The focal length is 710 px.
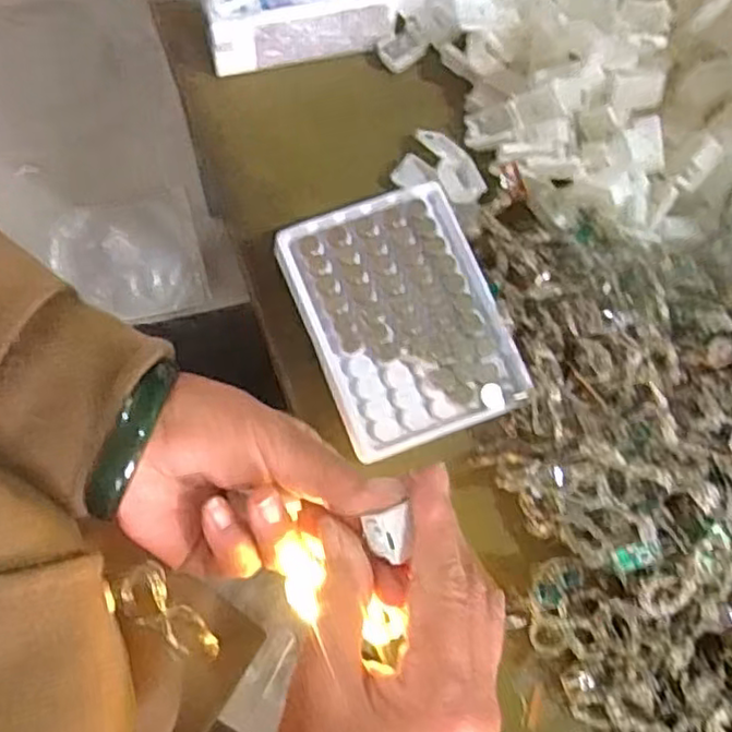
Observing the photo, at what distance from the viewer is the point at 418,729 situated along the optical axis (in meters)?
0.229

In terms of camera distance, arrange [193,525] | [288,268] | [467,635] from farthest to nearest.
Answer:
1. [288,268]
2. [193,525]
3. [467,635]

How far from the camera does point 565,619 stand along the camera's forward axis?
1.139 ft

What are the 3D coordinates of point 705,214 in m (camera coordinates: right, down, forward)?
(0.179, -0.080, 0.395)

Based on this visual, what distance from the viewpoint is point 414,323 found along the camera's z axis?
0.366m

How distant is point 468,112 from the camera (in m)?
0.420

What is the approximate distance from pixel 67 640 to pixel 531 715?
9.04 inches

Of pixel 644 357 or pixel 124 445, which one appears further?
pixel 644 357

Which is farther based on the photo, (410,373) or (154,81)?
(154,81)

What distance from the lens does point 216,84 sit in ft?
1.386

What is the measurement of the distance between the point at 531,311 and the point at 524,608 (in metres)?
0.149

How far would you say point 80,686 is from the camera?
23.2 cm

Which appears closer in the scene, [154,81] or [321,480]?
[321,480]

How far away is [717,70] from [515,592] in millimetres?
288

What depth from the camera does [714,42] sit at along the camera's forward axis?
0.408 m

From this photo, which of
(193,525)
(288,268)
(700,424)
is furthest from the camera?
(288,268)

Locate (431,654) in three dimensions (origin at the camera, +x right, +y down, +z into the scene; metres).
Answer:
(0.022, 0.096, 0.238)

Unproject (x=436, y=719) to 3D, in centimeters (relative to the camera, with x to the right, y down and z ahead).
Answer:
(2.3, 11.4, 22.9)

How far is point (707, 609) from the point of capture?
33.0 centimetres

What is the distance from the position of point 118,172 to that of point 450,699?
3.567 ft

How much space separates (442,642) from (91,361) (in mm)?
161

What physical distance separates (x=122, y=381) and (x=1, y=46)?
117.7 cm

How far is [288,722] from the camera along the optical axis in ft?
0.810
